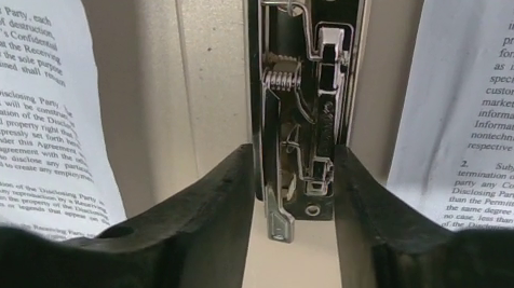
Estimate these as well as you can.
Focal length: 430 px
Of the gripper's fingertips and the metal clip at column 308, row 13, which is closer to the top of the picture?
the metal clip at column 308, row 13
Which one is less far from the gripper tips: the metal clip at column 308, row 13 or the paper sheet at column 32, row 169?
metal clip
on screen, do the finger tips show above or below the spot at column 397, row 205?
above
